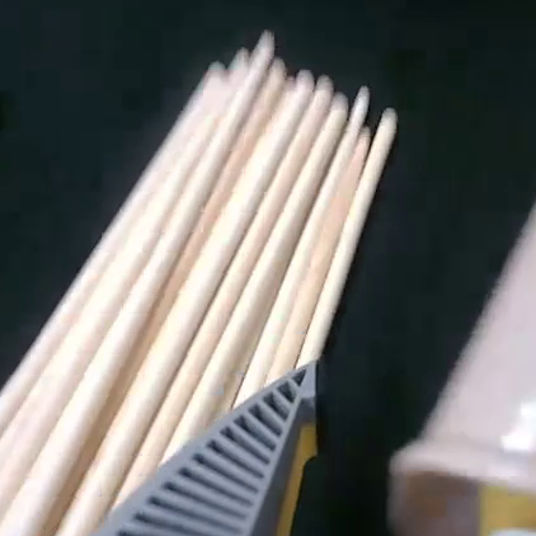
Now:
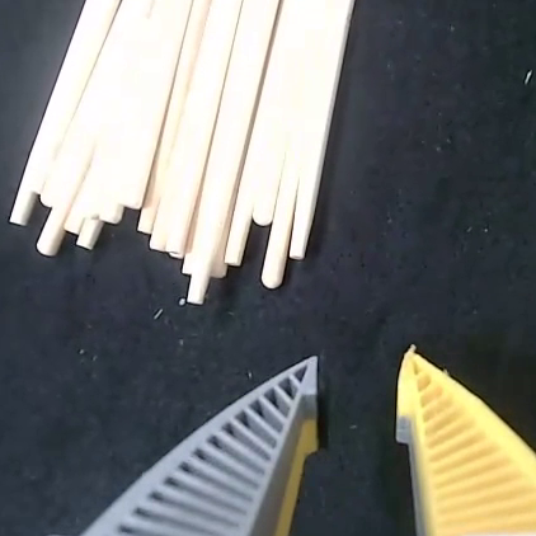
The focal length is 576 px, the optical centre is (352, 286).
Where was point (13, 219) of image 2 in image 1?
out of view
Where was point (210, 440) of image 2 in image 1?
on the gripper
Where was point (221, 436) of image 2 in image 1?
on the gripper
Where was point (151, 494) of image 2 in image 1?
on the gripper
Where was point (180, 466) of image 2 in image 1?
on the gripper
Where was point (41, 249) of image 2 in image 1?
out of view
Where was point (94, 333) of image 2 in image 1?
out of view
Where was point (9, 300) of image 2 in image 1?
out of view
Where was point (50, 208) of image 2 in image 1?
out of view
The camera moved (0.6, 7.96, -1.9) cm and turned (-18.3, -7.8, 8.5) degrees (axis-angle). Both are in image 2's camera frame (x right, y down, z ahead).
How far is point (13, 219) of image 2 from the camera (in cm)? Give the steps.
Match in image 1: out of view, so can't triangulate
Depth by eye ≈ 17.8 cm
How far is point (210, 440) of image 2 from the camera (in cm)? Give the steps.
Match in image 1: it moves with the camera, so can't triangulate
Depth by eye ≈ 10.8 cm
